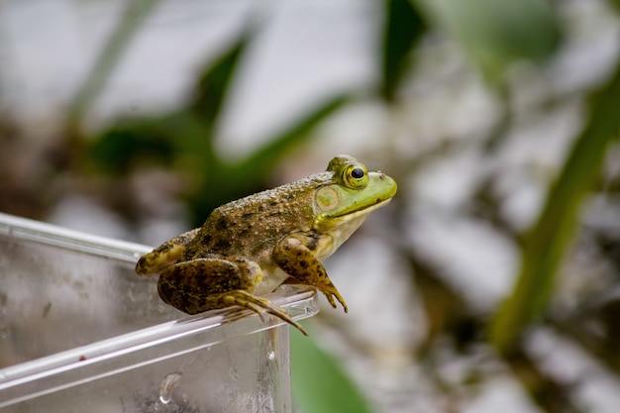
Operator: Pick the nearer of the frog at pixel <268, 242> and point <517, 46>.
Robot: In this photo, of the frog at pixel <268, 242> and point <517, 46>, the one closer to the camera is the frog at pixel <268, 242>.
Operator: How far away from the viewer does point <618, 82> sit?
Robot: Point <618, 82> lies at roughly 18.0 inches from the camera.
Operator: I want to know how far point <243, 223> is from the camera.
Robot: The camera's distance to point <243, 223> comes out to 12.8 inches.
